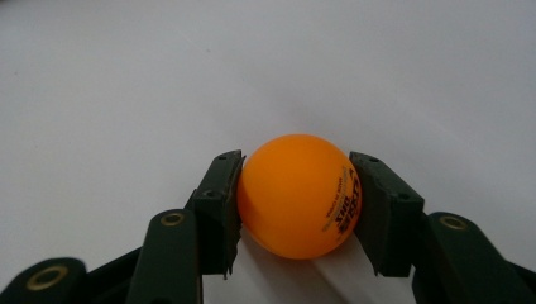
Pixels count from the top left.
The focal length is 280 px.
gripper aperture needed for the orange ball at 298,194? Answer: 0.032 metres
